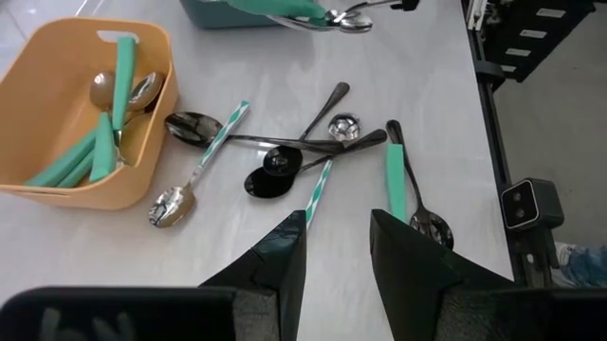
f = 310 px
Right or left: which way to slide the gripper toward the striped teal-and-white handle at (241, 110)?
Left, I think.
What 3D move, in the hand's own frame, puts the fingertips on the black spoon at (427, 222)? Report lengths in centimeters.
The gripper should go 11.2 cm right, 9.8 cm down and 18.0 cm forward.
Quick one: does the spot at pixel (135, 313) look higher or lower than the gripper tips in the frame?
The spot at pixel (135, 313) is lower in the frame.
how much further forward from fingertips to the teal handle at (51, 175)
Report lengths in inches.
Close to 7.4 in.
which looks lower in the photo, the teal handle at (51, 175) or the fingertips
The fingertips are lower in the photo.
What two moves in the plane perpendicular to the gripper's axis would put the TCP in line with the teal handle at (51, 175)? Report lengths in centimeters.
Aligning the claw with the teal handle at (51, 175) in the gripper's frame takes 26.5 cm left and 5.0 cm down.
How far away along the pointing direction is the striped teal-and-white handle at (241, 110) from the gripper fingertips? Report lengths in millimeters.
About 277 mm along the axis.
